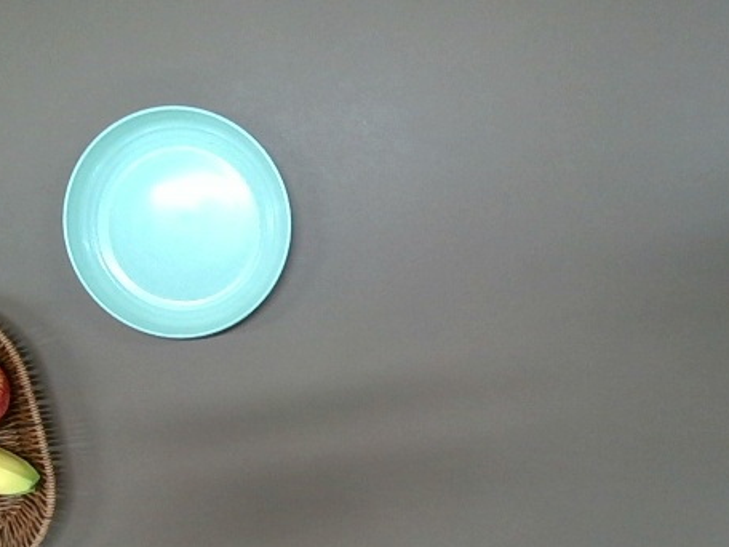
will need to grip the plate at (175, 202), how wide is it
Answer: 19.6 centimetres
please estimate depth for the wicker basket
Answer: 59.3 centimetres
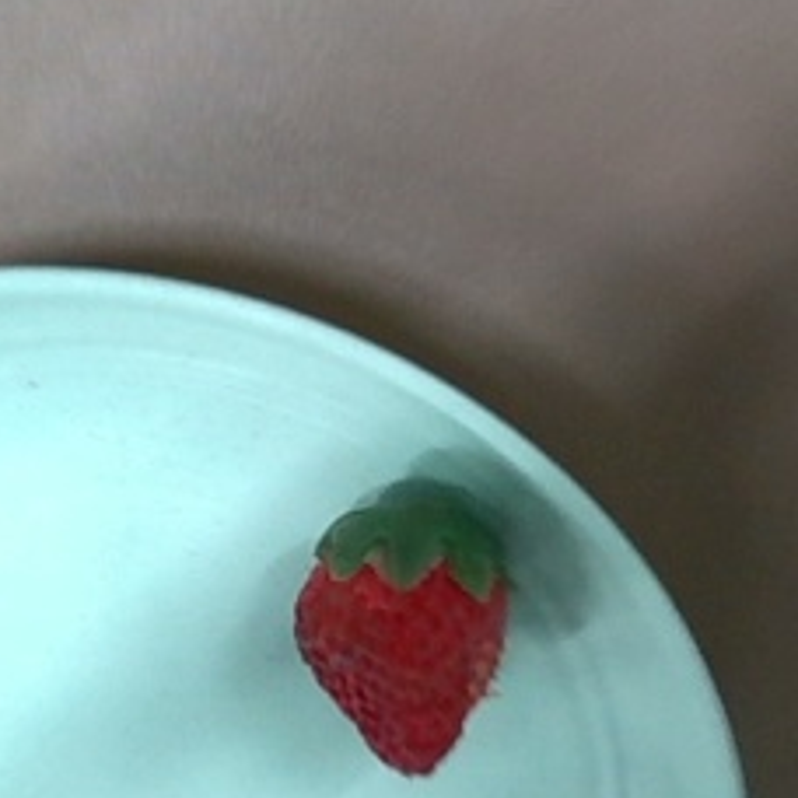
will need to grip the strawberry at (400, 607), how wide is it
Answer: 3.2 centimetres
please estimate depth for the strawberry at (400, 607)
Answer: 19.2 centimetres
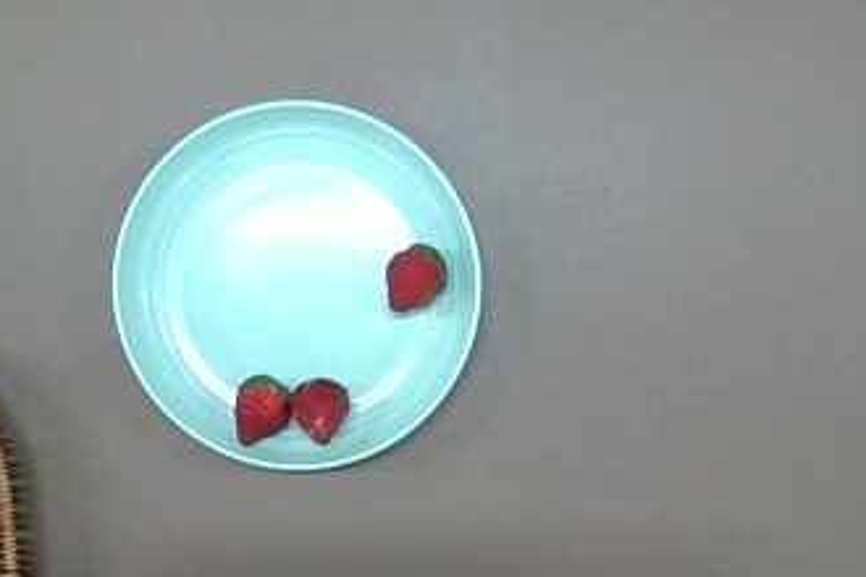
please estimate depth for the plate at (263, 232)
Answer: 56.1 centimetres
